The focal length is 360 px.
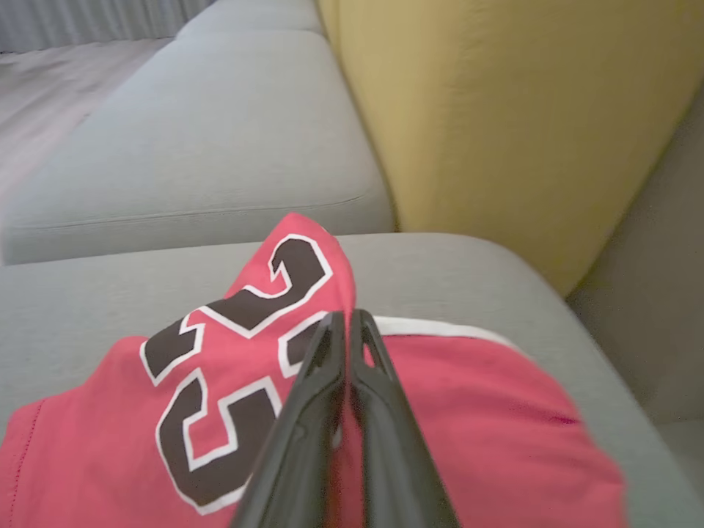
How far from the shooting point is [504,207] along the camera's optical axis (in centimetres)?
45.6

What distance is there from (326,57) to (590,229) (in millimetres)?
825

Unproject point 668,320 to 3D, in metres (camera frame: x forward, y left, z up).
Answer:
(0.480, -0.427, -0.076)

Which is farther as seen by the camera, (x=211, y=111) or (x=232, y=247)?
(x=211, y=111)

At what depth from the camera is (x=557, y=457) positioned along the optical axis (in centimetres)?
16.6

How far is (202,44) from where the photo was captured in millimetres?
1045

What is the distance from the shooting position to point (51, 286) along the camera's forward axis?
302mm

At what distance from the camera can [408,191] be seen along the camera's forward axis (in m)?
0.511

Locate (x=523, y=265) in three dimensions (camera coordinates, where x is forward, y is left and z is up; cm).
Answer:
(36.9, -17.3, -0.2)

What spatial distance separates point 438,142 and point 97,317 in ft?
1.254

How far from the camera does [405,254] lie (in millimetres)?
360

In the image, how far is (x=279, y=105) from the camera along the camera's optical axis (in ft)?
2.208

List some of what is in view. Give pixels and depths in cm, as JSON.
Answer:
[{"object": "folded red jersey", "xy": [481, 397], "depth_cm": 18.7}]

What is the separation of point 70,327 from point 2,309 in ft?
0.245

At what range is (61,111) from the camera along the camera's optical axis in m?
1.725

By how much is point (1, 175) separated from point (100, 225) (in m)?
1.280

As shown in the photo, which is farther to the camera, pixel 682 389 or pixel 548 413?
pixel 682 389

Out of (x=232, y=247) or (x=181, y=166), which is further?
(x=181, y=166)
